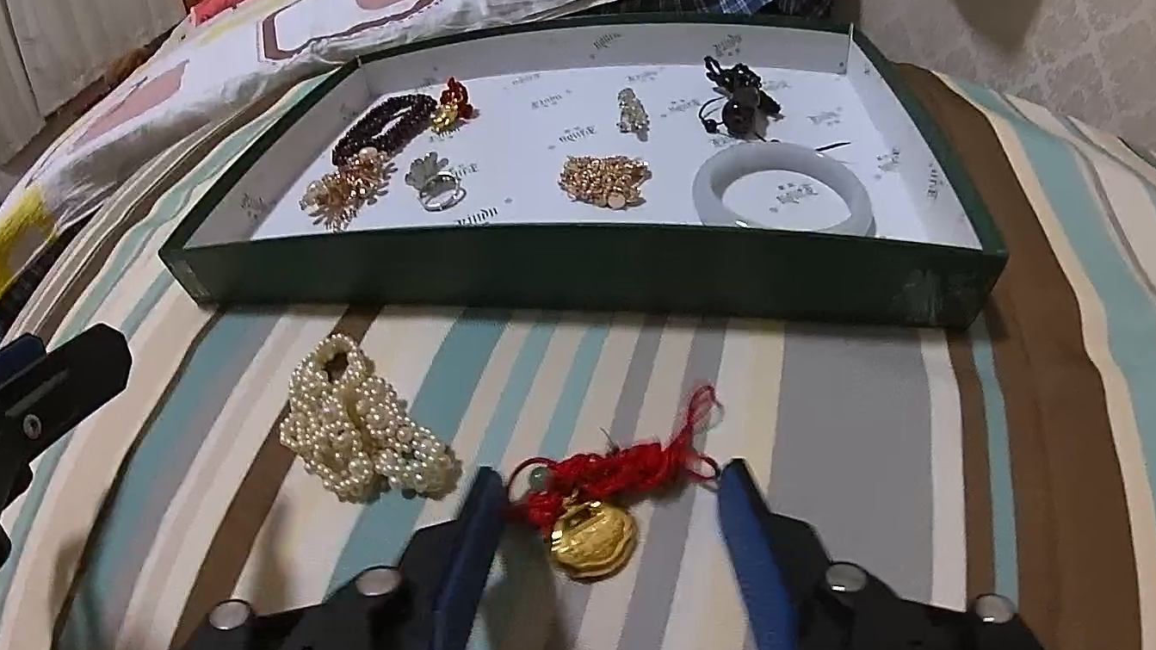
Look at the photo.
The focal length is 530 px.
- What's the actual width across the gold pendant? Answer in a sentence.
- A grasp on the gold pendant requires a jaw opening of about 0.019 m.
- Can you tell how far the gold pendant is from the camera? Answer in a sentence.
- As far as I can tell, the gold pendant is 0.116 m from the camera.
